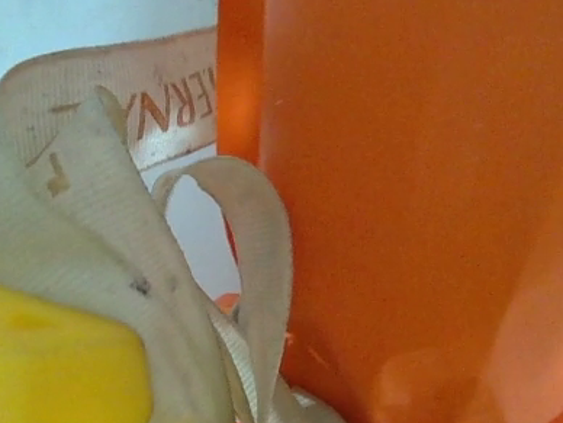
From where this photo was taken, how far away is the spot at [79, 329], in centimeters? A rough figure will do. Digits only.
6
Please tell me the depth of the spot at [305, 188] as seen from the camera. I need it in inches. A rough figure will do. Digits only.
3
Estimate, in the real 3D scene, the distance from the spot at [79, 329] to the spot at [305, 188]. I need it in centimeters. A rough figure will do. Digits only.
4
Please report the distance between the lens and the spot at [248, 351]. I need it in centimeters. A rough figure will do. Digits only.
9
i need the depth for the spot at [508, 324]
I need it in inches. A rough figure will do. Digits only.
3
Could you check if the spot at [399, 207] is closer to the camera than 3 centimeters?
Nope.
